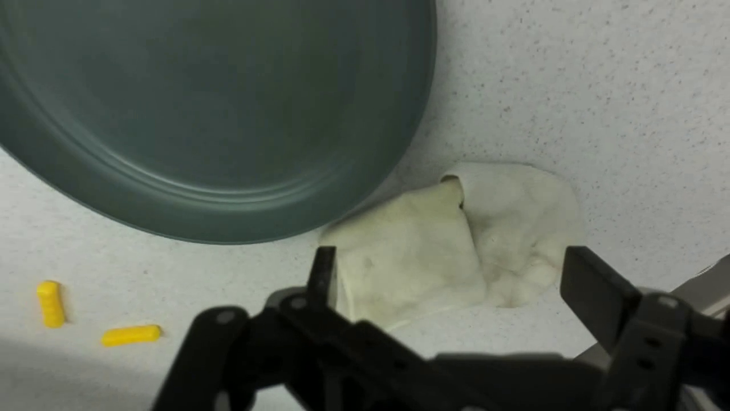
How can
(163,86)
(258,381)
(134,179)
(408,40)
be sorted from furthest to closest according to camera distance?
(134,179)
(163,86)
(408,40)
(258,381)

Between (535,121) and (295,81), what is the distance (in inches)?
6.14

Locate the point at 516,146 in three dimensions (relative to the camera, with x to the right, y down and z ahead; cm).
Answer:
(10.3, -4.1, 28.5)

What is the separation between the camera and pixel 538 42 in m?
0.243

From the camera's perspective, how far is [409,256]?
32.3cm

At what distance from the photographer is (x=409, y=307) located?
346 millimetres

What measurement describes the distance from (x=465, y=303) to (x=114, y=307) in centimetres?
31.3

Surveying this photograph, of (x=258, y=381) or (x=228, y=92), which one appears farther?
(x=228, y=92)

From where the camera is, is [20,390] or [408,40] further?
[20,390]

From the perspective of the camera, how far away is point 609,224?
0.330 meters

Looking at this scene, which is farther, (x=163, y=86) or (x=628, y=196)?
(x=628, y=196)

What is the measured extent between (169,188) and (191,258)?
0.266 ft

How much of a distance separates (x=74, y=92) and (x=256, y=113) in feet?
0.352

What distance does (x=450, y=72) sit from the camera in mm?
253

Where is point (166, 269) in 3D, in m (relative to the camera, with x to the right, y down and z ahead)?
(-0.169, 0.053, 0.354)

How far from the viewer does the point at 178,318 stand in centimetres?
39.4

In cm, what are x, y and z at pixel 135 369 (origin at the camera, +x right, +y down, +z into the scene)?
(-24.4, 17.1, 44.2)

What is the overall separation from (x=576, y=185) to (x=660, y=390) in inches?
10.10

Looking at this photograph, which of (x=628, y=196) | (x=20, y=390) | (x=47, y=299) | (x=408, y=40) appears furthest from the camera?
(x=20, y=390)

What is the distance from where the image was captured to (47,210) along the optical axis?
312 millimetres

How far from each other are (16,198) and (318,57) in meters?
0.249

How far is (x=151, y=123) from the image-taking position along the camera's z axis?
0.264 m

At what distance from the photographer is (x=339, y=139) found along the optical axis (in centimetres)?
26.7
